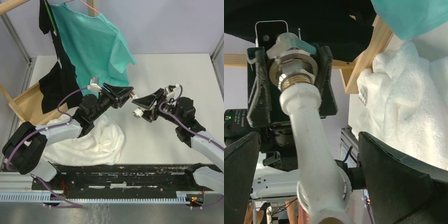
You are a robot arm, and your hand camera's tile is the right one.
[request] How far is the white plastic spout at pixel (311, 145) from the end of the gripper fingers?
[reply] 4.3 cm
